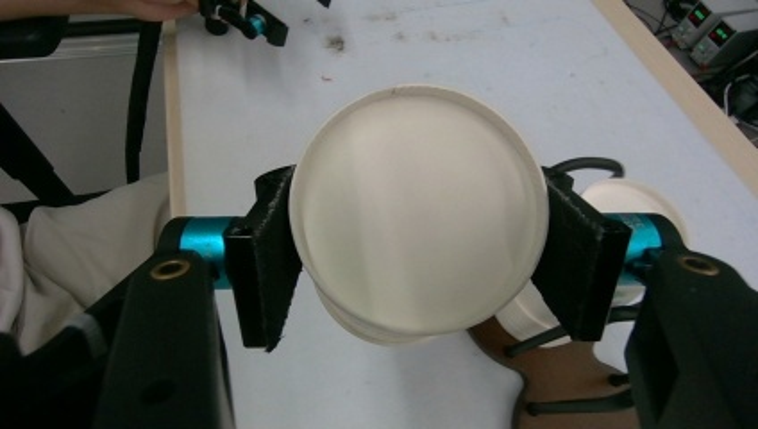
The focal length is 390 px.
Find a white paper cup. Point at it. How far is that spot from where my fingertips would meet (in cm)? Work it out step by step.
Where the fingertips would meet: pixel (409, 236), depth ~ 11.2 cm
White paper cup: pixel (419, 192), depth ~ 9.4 cm
Ahead = object depth - fingertip depth = 9.4 - 11.2 = -1.8 cm
Right of the fingertips ~ 0.1 cm
Down from the fingertips ~ -1.2 cm
Total distance = sqrt(ahead**2 + right**2 + down**2) = sqrt((-1.8)**2 + 0.1**2 + (-1.2)**2) = 2.2 cm
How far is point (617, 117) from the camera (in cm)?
40.0
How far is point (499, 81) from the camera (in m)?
0.416
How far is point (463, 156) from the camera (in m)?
0.096
